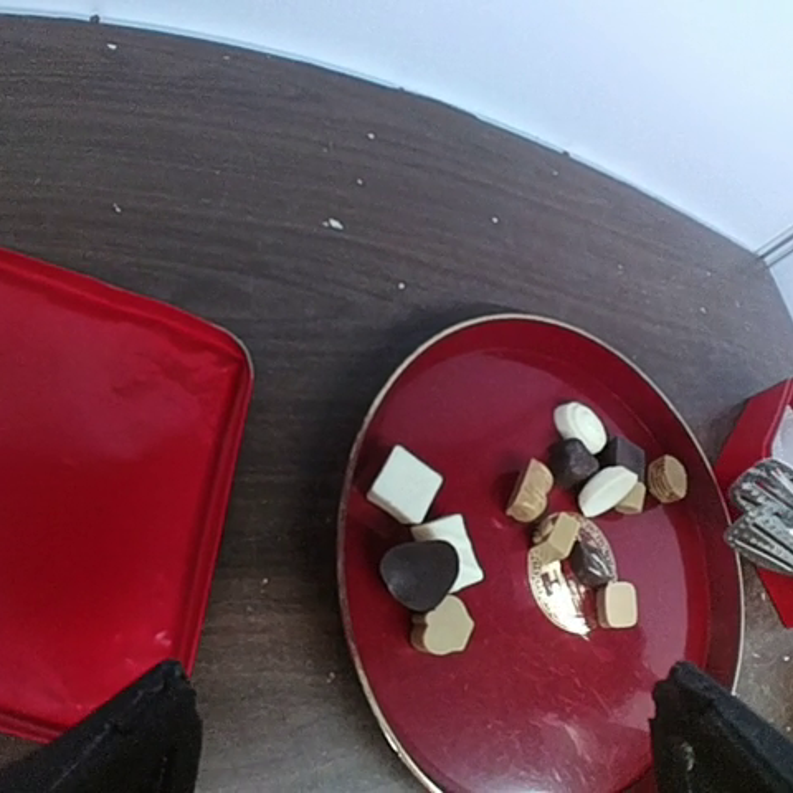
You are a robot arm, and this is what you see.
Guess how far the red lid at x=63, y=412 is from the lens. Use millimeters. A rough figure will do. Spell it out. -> one hundred ninety-eight millimetres
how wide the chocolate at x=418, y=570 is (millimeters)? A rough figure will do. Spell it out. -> thirty-one millimetres
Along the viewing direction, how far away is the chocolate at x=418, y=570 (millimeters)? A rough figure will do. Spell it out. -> two hundred twenty-eight millimetres
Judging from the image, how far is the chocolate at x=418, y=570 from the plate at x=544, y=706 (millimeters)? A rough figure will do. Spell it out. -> one hundred nine millimetres
